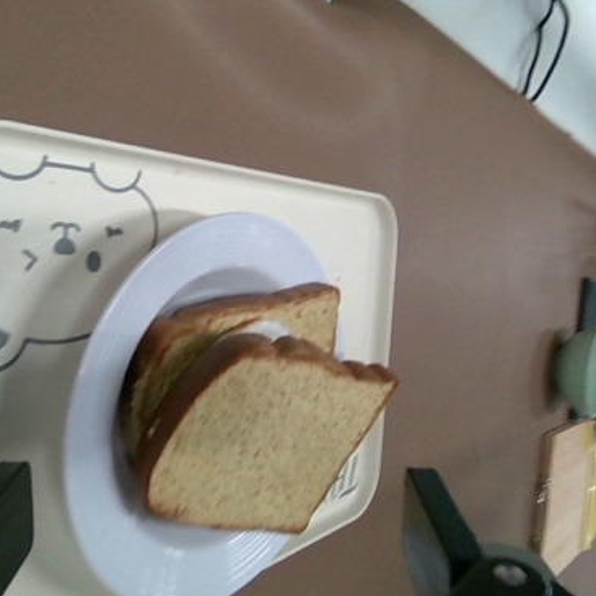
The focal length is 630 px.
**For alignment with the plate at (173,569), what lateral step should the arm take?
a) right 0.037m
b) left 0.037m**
b

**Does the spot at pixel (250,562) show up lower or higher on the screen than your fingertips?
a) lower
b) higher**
a

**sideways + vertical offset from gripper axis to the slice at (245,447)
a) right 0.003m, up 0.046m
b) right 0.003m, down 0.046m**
b

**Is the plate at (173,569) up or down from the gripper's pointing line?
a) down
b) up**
a

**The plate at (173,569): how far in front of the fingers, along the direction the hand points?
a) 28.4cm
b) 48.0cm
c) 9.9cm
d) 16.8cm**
d

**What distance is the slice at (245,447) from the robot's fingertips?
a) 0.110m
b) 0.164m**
b

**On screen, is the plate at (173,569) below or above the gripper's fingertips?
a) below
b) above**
a

